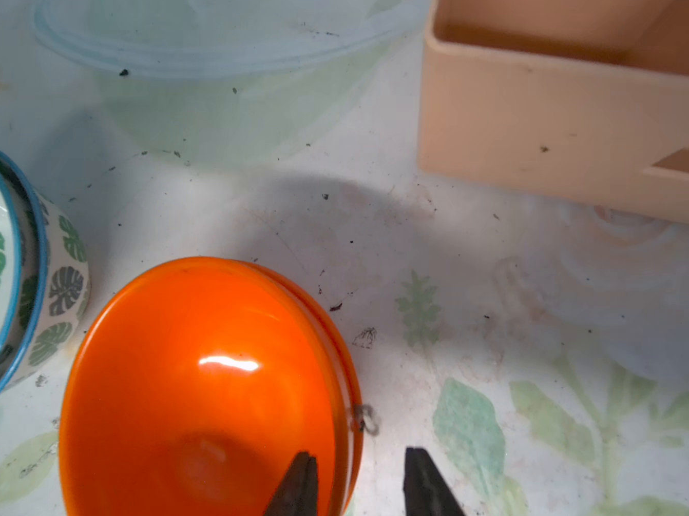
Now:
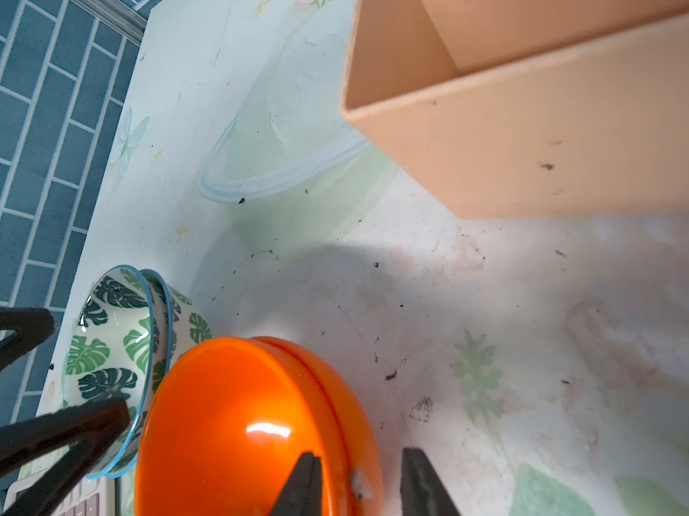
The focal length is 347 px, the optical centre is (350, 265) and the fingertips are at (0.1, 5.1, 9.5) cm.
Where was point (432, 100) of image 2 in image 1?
[530, 67]
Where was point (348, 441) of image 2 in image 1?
[350, 378]
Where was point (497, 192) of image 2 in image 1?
[483, 157]
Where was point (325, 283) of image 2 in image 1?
[259, 206]
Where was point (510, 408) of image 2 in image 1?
[443, 336]
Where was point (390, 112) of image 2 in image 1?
[485, 61]
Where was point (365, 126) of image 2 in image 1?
[444, 63]
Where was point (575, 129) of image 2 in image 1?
[594, 129]
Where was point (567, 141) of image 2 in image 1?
[579, 135]
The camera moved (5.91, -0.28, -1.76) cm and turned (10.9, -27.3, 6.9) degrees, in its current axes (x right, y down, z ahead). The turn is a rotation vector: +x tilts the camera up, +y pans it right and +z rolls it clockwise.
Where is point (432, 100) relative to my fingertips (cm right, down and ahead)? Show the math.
In image 1: (530, 67)
Lens distortion: small
Without the rotation = (530, 67) rotated by (-10.9, 27.3, -6.9) degrees = (753, 44)
Disparity in x = 753 - 432 = 321 px
Pixels from centre = 753 - 350 = 403 px
Depth = (focal length · move right - pixels from centre · move ahead) / disparity = (347 · 5.91 - 403 · (-1.76)) / 321 = (2050.77 - (-709.28)) / 321 = 2760.05 / 321 = 8.6 cm
Right of the camera ≈ 2.0 cm
Down from the camera ≈ -3.8 cm
Offset = (right, down, depth) - fingertips = (2.0, -3.8, 8.6) - (0.1, 5.1, 9.5) = (1.9, -8.9, -0.9) cm
Between the fingers? no
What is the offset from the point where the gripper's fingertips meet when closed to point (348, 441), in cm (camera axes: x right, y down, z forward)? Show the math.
In image 1: (350, 378)
Lens distortion: small
Without the rotation = (350, 378) rotated by (-10.9, 27.3, -6.9) degrees = (561, 469)
Disparity in x = 561 - 348 = 213 px
Pixels from centre = 561 - 350 = 211 px
Depth = (focal length · move right - pixels from centre · move ahead) / disparity = (347 · 5.91 - 211 · (-1.76)) / 213 = (2050.77 - (-371.36)) / 213 = 2422.13 / 213 = 11.4 cm
Right of the camera ≈ -0.1 cm
Down from the camera ≈ 5.4 cm
Offset = (right, down, depth) - fingertips = (-0.1, 5.4, 11.4) - (0.1, 5.1, 9.5) = (-0.2, 0.3, 1.9) cm
Between the fingers? no
